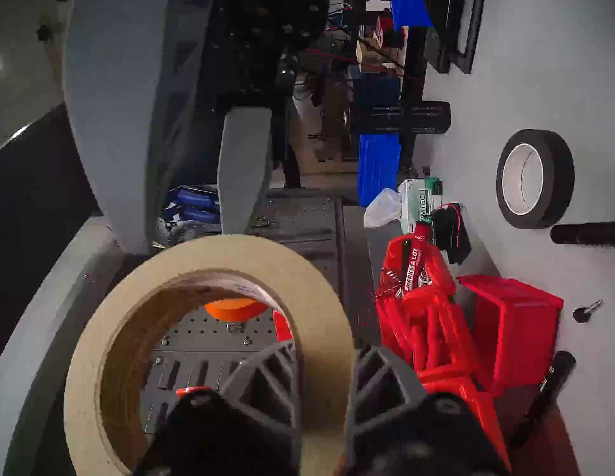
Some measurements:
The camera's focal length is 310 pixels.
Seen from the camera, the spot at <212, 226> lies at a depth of 74.5 cm.
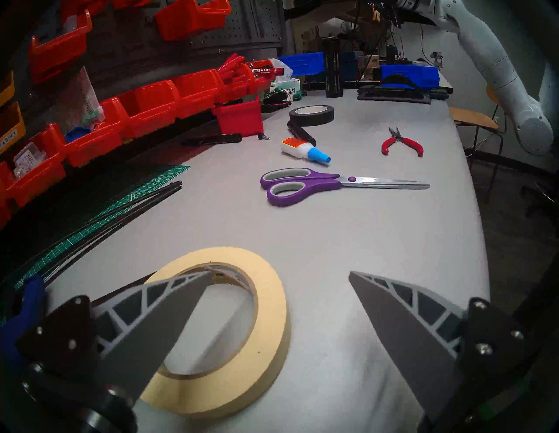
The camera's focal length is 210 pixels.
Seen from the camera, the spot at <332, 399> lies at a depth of 10.2 cm.
